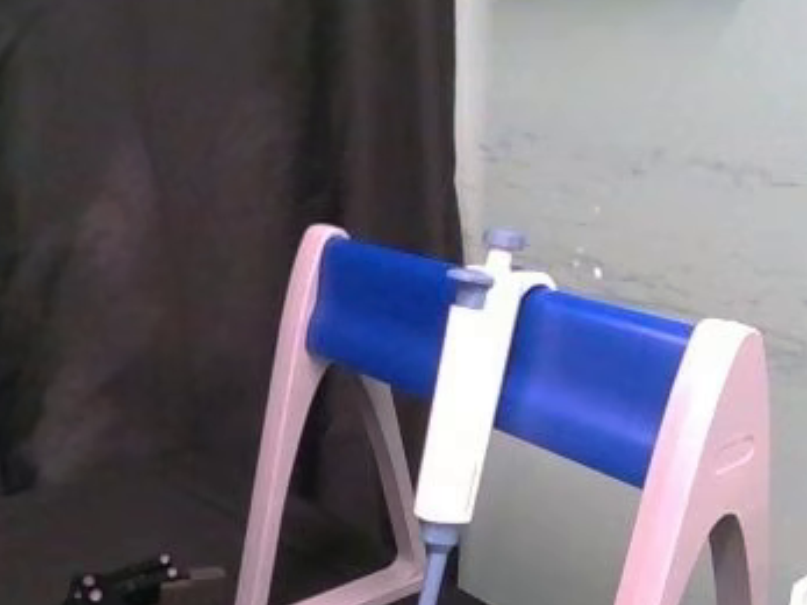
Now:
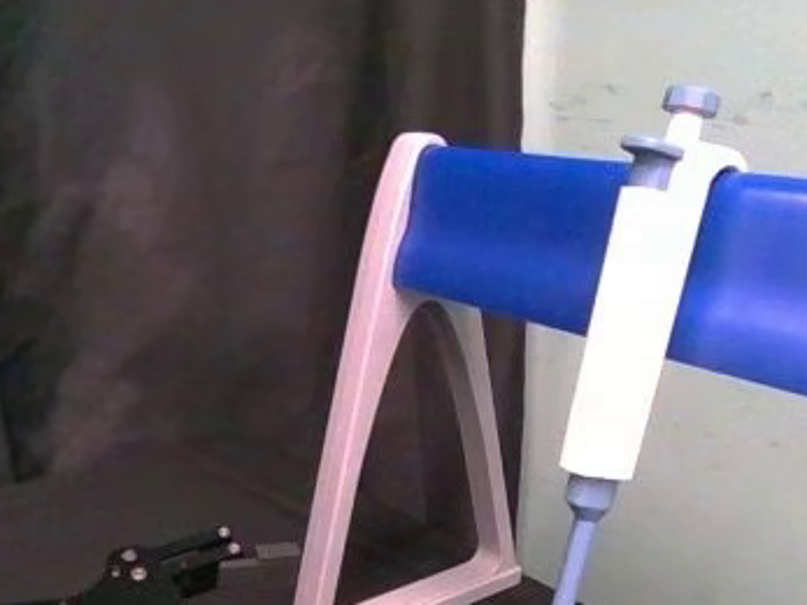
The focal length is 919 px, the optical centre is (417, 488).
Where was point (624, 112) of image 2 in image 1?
[540, 157]
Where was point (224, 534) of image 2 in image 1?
[165, 560]
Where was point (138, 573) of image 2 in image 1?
[95, 595]
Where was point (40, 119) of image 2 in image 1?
[20, 182]
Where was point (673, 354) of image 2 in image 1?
[501, 428]
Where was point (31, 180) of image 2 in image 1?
[13, 234]
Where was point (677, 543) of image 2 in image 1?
[598, 539]
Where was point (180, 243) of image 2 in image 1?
[146, 281]
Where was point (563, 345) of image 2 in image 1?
hidden
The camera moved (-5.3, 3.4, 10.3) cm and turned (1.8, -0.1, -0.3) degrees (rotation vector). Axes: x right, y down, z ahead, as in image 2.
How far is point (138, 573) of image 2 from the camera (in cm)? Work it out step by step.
Match in image 1: (95, 595)
Lens distortion: small
Without the rotation = (95, 595) rotated by (-1.8, 0.1, 0.3) degrees = (95, 623)
Shift in y = 623 - 573 = 50 px
Pixels from centre = 623 - 488 = 135 px
Depth = (focal length * move down - pixels from centre * move ahead) / shift = (919 * 3.4 - 135 * 10.3) / 50 = (3124.6 - 1390.5) / 50 = 1734.1 / 50 = 34.7 cm
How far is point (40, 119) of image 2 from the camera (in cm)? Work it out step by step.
Match in image 1: (20, 182)
Lens distortion: small
Without the rotation = (20, 182) rotated by (-1.8, 0.1, 0.3) degrees = (27, 212)
Shift in y = 212 - 119 = 93 px
Pixels from centre = 212 - 488 = -276 px
Depth = (focal length * move down - pixels from centre * move ahead) / shift = (919 * 3.4 - (-276) * 10.3) / 93 = (3124.6 - (-2842.8)) / 93 = 5967.4 / 93 = 64.2 cm
